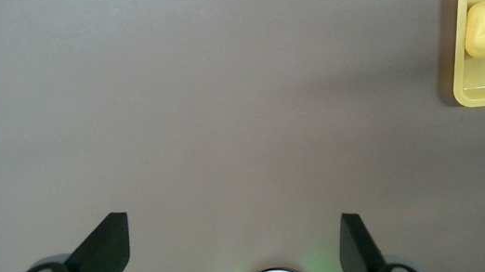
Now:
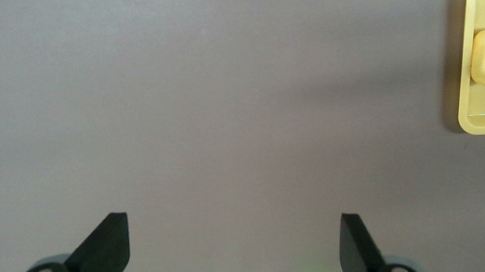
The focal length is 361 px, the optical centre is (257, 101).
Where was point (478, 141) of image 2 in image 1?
[474, 114]
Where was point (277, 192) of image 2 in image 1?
[278, 168]
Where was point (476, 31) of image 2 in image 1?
[469, 4]
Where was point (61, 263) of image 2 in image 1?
on the gripper
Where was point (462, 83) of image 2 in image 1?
[456, 57]
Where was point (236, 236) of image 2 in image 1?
[239, 212]
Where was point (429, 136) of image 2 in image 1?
[425, 109]
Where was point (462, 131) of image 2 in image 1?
[457, 104]
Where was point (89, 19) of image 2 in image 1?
[90, 2]
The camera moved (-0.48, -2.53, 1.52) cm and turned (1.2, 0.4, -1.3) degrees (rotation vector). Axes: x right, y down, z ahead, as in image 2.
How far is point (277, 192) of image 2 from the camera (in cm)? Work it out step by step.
In image 1: (278, 168)
Lens distortion: small
Without the rotation = (278, 168) rotated by (-1.2, -0.4, 1.3) degrees = (274, 176)
Shift in y = 176 - 192 = -16 px
Pixels from centre = 176 - 101 = 75 px
Depth = (focal length * move down - pixels from centre * move ahead) / shift = (361 * (-2.53) - 75 * 1.52) / (-16) = (-913.33 - 114) / (-16) = -1027.33 / (-16) = 64.2 cm
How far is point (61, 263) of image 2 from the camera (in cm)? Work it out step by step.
In image 1: it moves with the camera, so can't triangulate
Depth by eye ~ 11.4 cm
